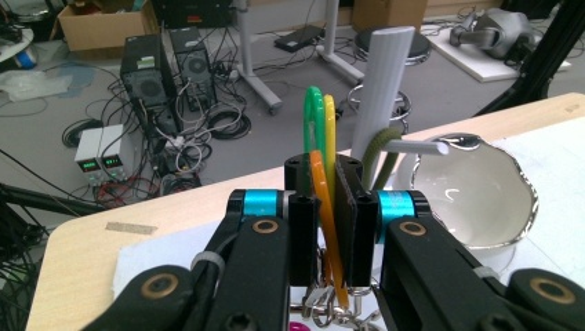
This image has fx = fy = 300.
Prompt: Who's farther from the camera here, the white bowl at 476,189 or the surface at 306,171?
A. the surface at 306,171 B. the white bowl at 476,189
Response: B

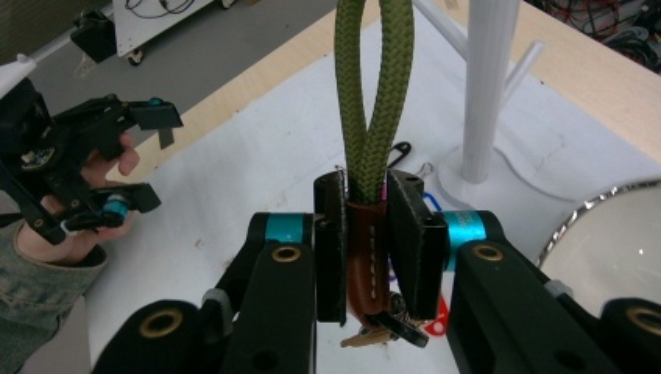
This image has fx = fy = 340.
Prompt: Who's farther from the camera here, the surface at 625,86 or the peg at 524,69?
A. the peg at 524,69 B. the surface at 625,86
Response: B

